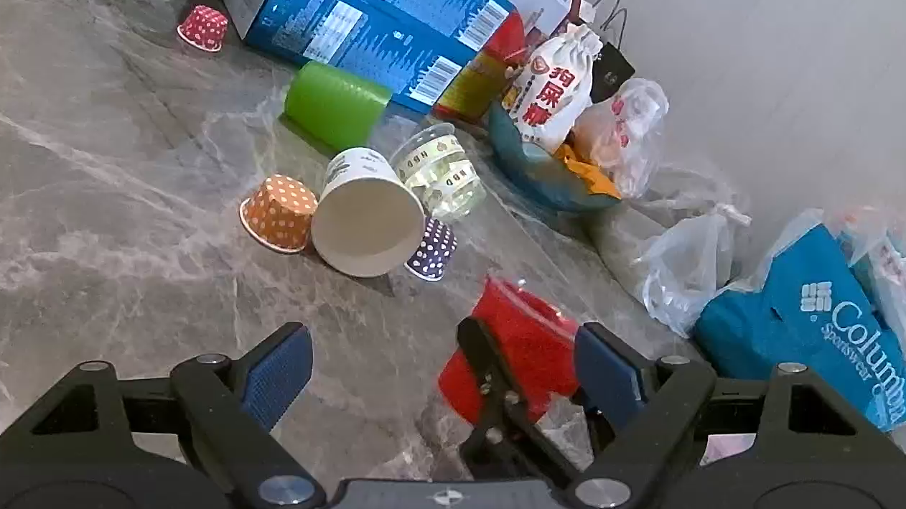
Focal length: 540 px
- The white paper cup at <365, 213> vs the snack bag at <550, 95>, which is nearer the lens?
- the white paper cup
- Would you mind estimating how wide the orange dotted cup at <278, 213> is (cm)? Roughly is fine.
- 4 cm
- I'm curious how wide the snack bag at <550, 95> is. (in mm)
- 104 mm
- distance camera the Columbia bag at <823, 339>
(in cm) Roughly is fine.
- 59 cm
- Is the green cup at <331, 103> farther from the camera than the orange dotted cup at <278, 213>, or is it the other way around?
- the green cup
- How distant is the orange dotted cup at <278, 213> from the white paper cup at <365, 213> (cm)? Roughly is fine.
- 5 cm
